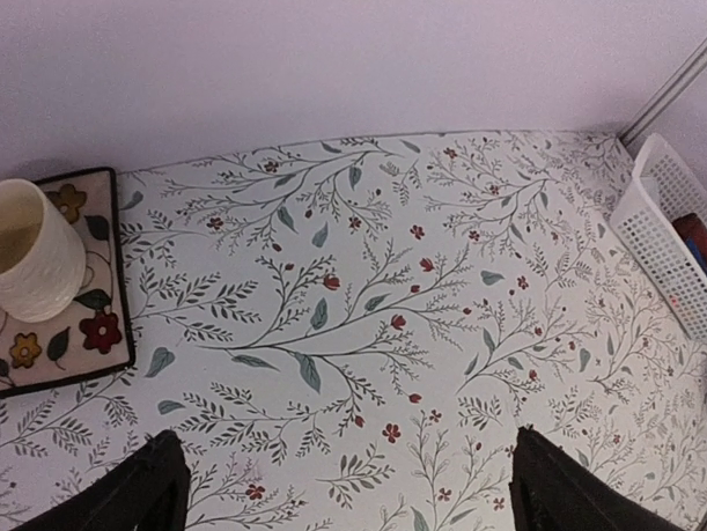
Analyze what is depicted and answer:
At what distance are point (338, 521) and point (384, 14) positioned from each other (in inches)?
17.48

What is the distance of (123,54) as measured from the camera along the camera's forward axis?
0.25m

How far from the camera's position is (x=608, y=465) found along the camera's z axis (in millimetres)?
361

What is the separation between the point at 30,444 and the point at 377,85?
48.7cm

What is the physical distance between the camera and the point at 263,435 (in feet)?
0.98

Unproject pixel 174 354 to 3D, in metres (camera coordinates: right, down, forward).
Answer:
(-0.152, 0.076, 0.307)

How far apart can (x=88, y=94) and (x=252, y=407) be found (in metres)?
0.30

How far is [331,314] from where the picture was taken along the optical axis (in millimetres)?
361

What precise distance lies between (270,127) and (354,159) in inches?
4.18

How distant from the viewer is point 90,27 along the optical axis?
212 millimetres

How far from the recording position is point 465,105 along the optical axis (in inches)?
18.79

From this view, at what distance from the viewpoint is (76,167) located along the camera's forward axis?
1.080 feet

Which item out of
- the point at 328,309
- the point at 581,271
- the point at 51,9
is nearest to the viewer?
the point at 51,9

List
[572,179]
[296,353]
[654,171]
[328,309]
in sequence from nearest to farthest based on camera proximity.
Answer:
[296,353], [328,309], [572,179], [654,171]

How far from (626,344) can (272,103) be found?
535 mm

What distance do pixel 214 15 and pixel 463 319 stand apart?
0.36 meters

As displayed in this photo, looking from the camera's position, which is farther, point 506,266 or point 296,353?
point 506,266

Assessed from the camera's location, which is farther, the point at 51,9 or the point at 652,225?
the point at 652,225

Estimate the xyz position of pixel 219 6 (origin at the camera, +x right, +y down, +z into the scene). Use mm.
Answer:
(-104, -200, 248)

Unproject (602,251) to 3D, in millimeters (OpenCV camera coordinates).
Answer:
(369, -19, 507)

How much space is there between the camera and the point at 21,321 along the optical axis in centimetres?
25.9

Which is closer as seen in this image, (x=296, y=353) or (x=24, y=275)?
(x=24, y=275)

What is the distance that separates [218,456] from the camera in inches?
11.07
